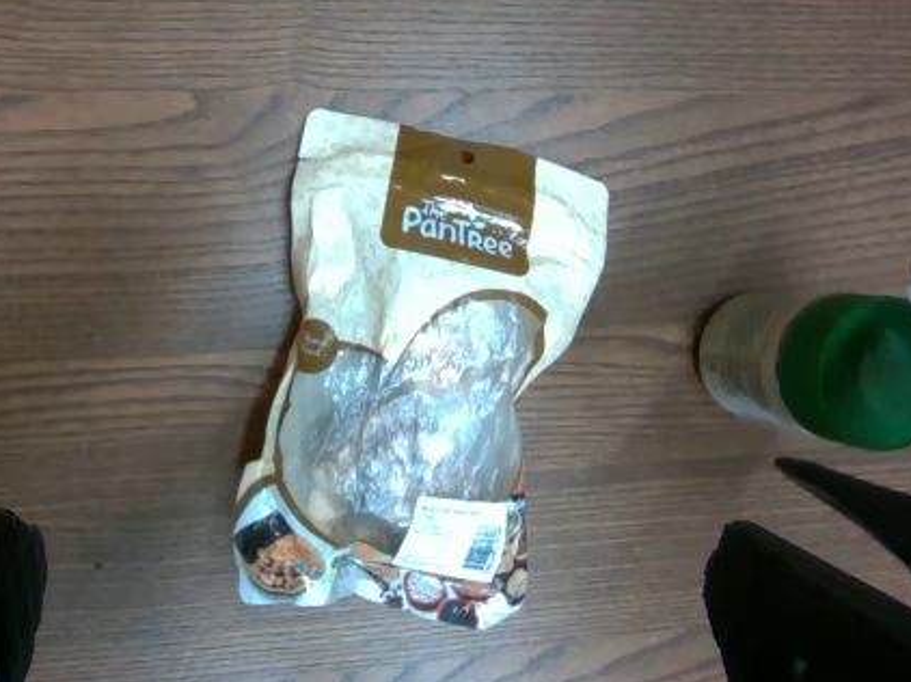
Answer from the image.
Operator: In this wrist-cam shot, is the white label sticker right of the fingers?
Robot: yes
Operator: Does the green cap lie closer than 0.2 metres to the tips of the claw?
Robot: no
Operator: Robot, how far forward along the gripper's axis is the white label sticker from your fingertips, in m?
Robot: around 0.165 metres
